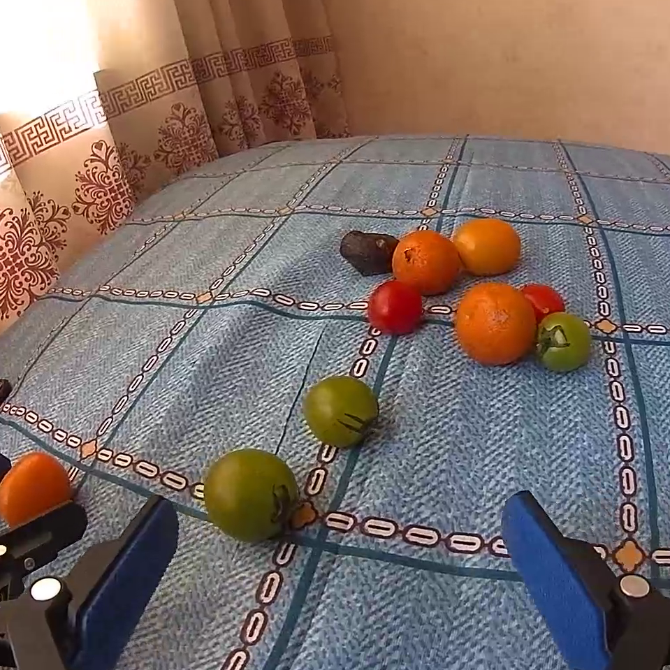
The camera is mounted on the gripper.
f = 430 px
Is the green tomato at (248,485) small enough across to fit a 2 centimetres opening?
1) Yes 2) No
2
How far back from the lens is the green tomato at (248,485)?
1) 23 centimetres 2) 14 centimetres 3) 5 centimetres 4) 9 centimetres
2
